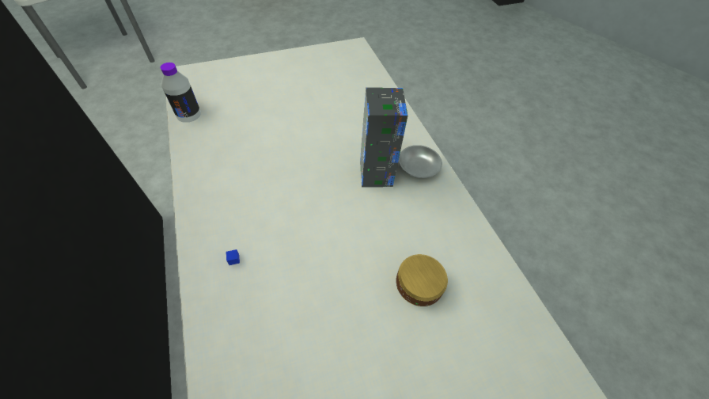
Prompt: Does the bottle located at (180, 93) fall at a range of less than 100 cm from the camera? Reply YES or NO.
Response: YES.

Prompt: Is the cube located at (233, 257) nearer to the camera than point (376, 182), or the other way round?
Response: The cube located at (233, 257).

Prompt: Please identify which of the bowl located at (420, 161) and the can located at (421, 280) is nearest the camera.
Response: The can.

Prompt: Is it the case that point (394, 319) is closer to the camera than point (115, 55)? Reply YES or NO.
Response: YES.

